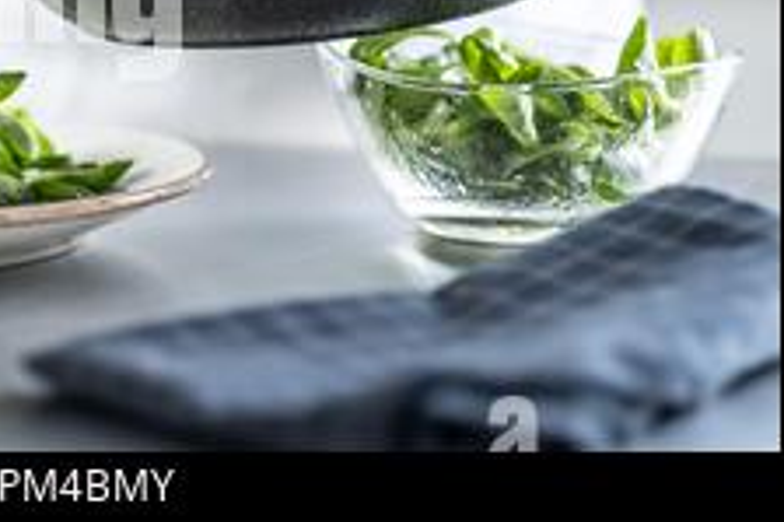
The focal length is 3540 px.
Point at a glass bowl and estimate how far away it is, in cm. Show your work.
Position in the image: (537, 162)
Endpoints: (362, 148), (712, 127)
Apparent span = sqrt((712 - 362)^2 + (148 - 127)^2) = 351 px
Physical span ≈ 13.7 cm
Depth = focal length * physical span / apparent span = 3540 * 13.7 / 351 = 138.2 cm
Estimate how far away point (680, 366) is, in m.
1.161
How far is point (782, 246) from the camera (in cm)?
126.3
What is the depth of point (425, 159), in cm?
140.4
